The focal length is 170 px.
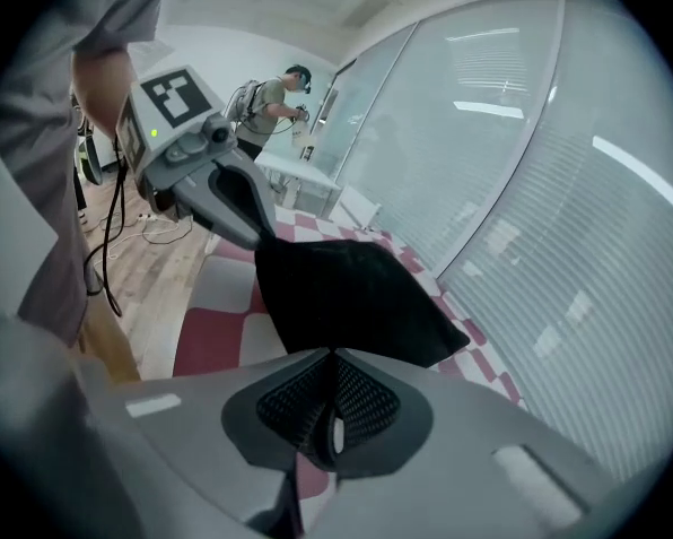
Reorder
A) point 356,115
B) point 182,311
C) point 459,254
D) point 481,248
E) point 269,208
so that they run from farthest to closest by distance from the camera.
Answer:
point 356,115
point 182,311
point 459,254
point 481,248
point 269,208

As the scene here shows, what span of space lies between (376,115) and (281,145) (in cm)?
223.7

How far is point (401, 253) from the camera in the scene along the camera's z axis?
564mm

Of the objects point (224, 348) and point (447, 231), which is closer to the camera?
point (224, 348)

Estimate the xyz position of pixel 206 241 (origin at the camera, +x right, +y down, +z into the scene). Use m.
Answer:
(-1.134, -0.242, 1.267)

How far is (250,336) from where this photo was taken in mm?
160

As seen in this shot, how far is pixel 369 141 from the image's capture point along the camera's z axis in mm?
930

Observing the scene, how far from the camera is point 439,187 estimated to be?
0.532 meters

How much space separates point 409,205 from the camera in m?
0.654

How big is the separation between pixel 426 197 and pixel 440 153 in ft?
0.625

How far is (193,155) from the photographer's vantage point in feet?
0.343

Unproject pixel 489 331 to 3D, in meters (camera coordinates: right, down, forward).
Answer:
(0.419, 0.172, 0.361)

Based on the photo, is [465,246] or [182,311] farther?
[182,311]

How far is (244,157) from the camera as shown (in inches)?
6.12

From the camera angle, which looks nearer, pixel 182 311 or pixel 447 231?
pixel 447 231

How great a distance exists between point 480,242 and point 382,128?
889mm

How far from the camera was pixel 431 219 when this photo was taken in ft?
1.838

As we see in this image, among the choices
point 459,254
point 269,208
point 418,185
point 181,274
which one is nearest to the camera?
point 269,208

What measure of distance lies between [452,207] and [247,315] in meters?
0.635

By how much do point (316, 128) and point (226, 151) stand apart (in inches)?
128.39

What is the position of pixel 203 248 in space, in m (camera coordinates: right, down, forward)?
(-1.098, -0.174, 1.204)

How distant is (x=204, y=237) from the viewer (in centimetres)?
128.8
